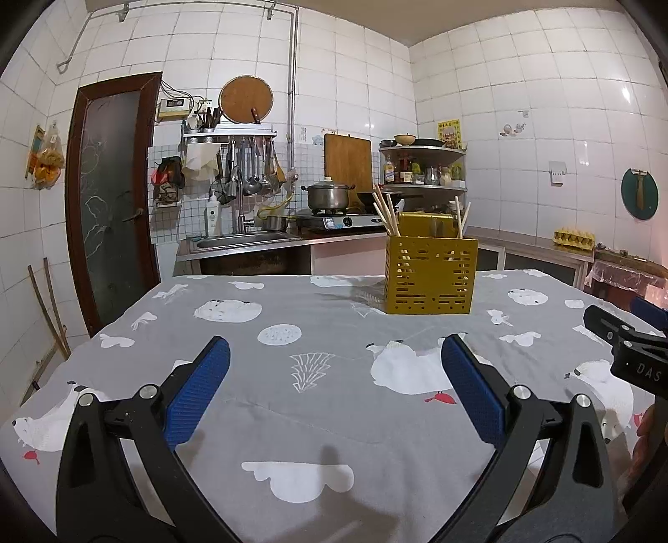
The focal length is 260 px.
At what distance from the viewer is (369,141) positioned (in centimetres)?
192.9

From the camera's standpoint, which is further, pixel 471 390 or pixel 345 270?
pixel 345 270

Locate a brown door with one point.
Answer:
(111,196)

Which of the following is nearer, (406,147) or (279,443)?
(279,443)

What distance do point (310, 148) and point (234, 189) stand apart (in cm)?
65.1

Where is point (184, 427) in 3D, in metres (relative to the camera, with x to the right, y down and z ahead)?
(-0.050, 0.053, 0.063)

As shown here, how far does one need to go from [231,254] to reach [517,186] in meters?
1.954

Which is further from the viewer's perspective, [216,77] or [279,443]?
[216,77]

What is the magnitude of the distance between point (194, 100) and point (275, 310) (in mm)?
1536

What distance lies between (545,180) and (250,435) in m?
2.086

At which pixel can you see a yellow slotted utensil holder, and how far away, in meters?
[431,276], 0.396 meters

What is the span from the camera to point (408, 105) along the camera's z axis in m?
2.107

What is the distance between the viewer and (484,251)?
134.9 centimetres

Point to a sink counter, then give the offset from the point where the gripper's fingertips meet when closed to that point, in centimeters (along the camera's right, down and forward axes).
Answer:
(242, 247), offset (-38.0, -11.5, 90.2)

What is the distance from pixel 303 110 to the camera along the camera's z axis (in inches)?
62.81

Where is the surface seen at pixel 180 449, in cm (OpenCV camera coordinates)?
(-12.4, 14.9, 14.1)

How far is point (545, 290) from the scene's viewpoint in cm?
46.4

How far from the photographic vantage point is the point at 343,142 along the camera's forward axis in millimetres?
1801

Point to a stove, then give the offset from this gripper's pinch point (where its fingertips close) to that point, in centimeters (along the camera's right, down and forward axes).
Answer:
(355, 222), offset (11.5, -27.3, 126.3)

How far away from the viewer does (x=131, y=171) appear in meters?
1.115

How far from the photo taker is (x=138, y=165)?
44.17 inches
